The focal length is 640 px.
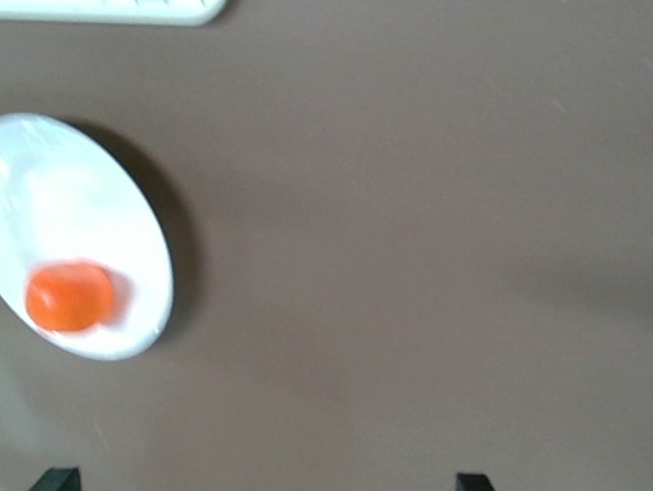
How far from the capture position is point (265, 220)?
1.632 ft

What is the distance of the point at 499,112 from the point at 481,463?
28.7 centimetres

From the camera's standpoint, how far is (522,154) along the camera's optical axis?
1.330 feet

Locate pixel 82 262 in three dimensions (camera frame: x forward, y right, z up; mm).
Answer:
(576, -224, -16)

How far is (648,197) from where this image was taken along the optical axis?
38.8cm

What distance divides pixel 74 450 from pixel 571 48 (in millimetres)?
663

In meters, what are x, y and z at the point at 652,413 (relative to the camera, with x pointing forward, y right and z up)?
(0.444, 0.229, -0.118)

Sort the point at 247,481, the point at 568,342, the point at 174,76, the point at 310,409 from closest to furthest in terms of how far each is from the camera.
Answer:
the point at 568,342 < the point at 174,76 < the point at 310,409 < the point at 247,481

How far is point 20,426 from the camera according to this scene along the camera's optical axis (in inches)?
29.34

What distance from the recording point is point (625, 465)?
0.469 meters

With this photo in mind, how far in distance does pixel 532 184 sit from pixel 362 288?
151mm

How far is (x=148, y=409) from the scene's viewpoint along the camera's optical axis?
645 mm

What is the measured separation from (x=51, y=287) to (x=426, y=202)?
318 millimetres

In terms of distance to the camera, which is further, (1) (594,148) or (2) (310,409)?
(2) (310,409)

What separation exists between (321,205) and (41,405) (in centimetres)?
45.2

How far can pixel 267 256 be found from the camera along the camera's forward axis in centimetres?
51.0

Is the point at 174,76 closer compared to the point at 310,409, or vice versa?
the point at 174,76

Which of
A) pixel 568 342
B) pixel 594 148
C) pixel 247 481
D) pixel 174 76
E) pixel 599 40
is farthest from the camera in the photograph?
pixel 247 481

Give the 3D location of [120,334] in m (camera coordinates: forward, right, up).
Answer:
(0.573, -0.188, -0.082)

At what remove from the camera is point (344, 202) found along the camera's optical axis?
46.6 centimetres

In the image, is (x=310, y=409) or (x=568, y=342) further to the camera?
(x=310, y=409)

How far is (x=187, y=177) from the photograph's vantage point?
0.509 metres

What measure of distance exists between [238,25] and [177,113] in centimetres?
8.8
